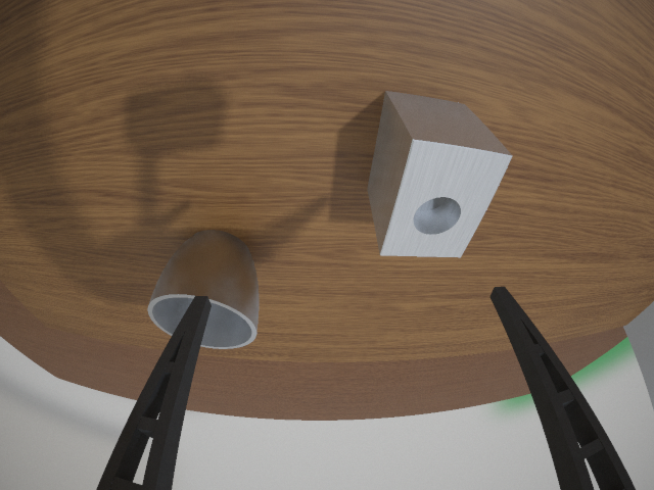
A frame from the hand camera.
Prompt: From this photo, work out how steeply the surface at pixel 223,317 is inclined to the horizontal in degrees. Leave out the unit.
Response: 84

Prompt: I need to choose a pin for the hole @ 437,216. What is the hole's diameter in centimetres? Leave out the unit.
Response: 2.5

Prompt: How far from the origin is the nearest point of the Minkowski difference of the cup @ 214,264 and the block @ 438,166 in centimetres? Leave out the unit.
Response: 9.3

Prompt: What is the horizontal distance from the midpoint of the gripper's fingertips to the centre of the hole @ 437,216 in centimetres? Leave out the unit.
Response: 5.0

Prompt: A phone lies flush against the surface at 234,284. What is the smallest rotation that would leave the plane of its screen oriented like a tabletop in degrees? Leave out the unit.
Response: 87

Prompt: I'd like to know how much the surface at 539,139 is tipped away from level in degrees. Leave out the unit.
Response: 0

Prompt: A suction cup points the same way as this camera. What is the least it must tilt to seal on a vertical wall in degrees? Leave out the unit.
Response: 43

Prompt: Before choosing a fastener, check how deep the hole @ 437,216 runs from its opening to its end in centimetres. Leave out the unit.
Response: 1.8

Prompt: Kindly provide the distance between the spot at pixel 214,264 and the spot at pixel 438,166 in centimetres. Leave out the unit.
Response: 14.8

